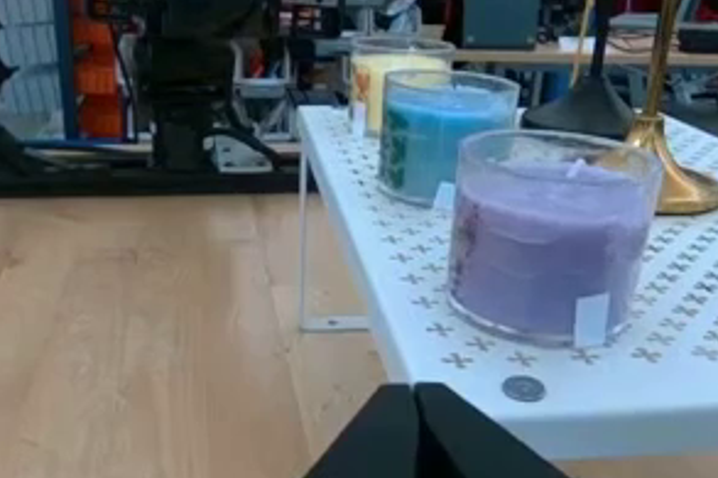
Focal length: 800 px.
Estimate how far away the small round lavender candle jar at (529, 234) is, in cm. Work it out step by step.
Actual span ~ 4.5 cm
Endpoints: (454, 224), (641, 251)
Apparent span = sqrt((641 - 454)**2 + (251 - 224)**2) = 189 px
Distance from the camera = focal length * actual span / apparent span = 800 * 4.5 / 189 = 19.0 cm
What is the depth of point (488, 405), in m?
0.17
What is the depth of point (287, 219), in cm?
69.2
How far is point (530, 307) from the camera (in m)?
0.19
